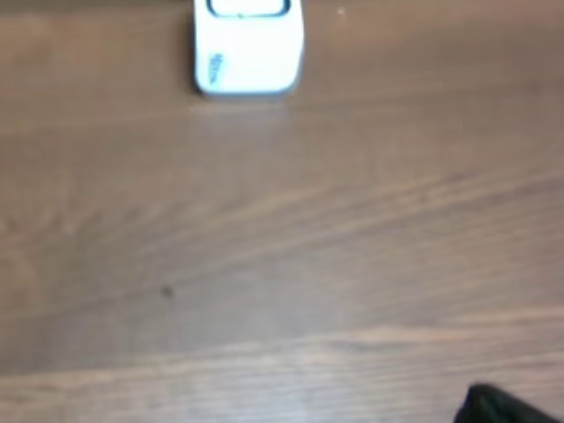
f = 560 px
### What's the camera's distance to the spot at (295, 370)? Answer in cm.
37.1 centimeters

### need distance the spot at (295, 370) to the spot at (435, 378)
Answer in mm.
91 millimeters

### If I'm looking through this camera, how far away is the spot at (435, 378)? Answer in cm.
38.5 centimeters

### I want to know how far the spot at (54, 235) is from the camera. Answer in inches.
15.6 inches

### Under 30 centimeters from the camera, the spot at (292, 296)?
Nope

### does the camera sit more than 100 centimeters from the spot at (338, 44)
Nope

